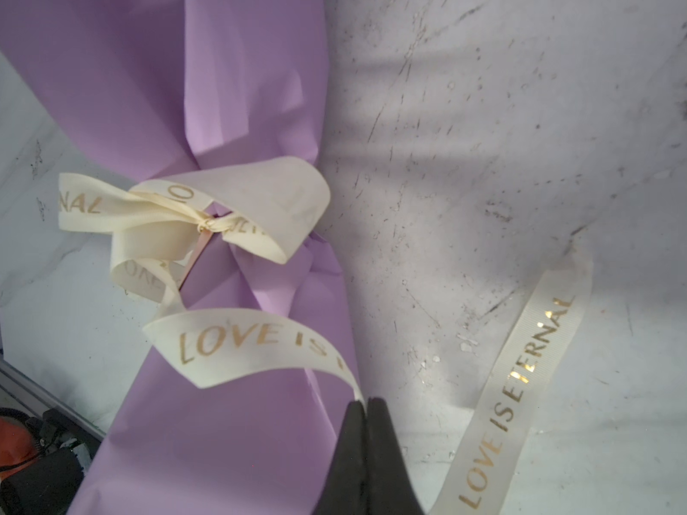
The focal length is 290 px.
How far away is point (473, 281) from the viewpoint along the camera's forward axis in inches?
6.02

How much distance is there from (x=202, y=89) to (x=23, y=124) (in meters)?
0.448

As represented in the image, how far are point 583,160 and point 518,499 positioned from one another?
0.555 feet

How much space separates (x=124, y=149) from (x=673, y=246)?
0.219 m

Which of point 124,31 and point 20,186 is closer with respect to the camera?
point 124,31

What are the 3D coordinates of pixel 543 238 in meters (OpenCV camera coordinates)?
(0.098, -0.009, 0.135)

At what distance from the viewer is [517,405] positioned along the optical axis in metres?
0.148

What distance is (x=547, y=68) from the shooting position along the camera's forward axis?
12.6 centimetres

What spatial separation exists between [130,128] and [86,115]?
1.1 centimetres

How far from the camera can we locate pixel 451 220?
0.507 feet

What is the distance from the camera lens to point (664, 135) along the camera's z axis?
11.0 cm

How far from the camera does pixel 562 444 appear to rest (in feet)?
0.467

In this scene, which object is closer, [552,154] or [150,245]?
[552,154]

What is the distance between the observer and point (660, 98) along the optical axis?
0.109 metres

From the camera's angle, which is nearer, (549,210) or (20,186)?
(549,210)

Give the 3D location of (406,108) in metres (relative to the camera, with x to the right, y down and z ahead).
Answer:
(0.036, -0.078, 0.159)

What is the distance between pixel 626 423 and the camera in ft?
0.422
